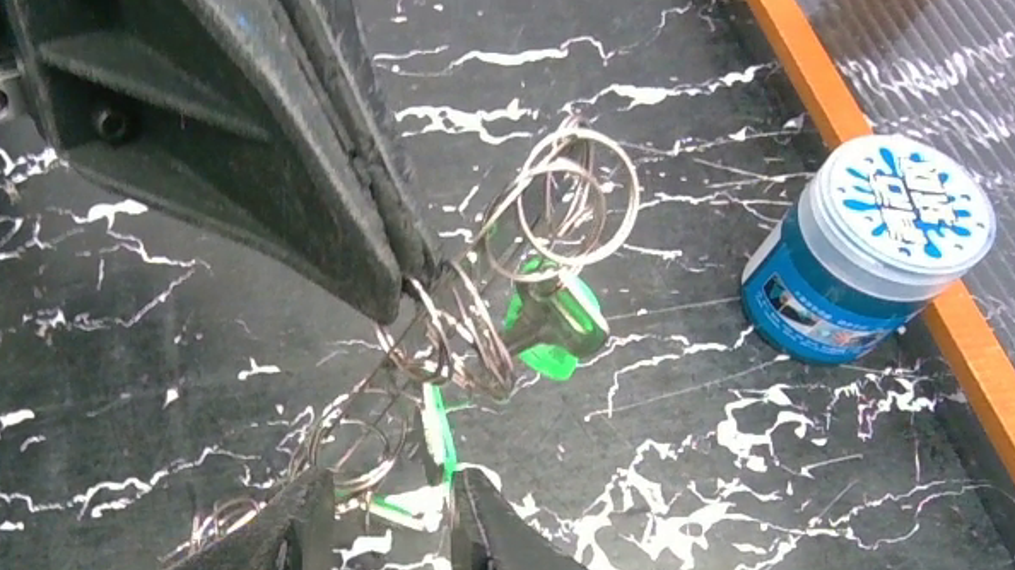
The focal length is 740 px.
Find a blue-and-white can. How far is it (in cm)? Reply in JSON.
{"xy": [880, 238], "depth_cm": 26.0}
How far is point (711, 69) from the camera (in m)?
0.391
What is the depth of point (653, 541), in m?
0.278
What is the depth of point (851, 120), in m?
0.348
